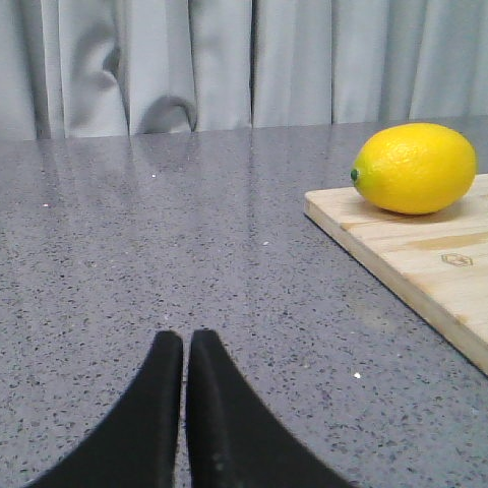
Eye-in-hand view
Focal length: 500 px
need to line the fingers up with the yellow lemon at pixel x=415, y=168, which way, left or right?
Going by the photo, right.

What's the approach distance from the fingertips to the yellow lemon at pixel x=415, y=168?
Roughly 217 millimeters.

